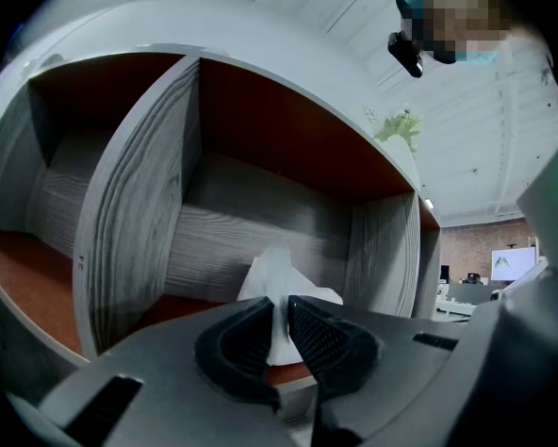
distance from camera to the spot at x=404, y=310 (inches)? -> Approximately 5.5in
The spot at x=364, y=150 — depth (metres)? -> Approximately 0.131m
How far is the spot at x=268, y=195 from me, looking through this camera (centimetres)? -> Approximately 21.1cm
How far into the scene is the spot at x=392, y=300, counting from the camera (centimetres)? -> Approximately 16.1cm
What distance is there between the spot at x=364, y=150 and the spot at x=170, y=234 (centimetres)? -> Approximately 23.5cm
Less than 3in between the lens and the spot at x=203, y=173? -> No
